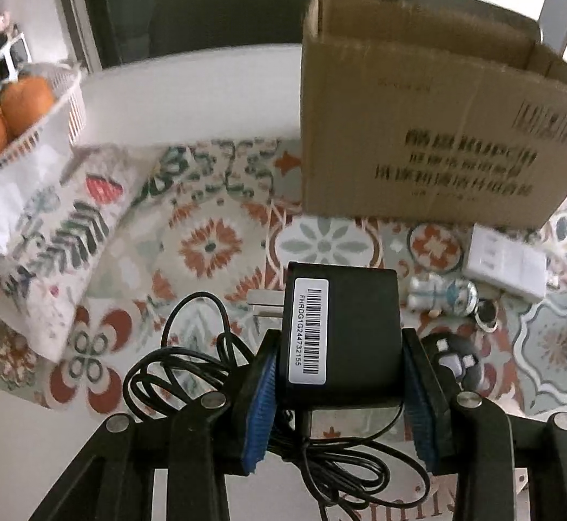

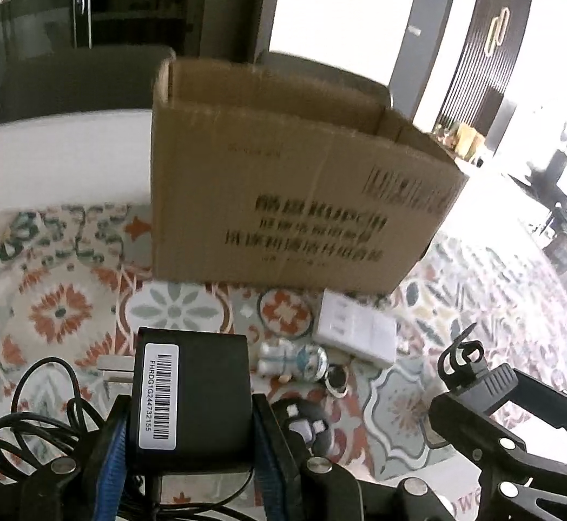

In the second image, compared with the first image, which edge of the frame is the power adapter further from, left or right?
right
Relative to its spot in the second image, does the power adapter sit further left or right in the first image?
right
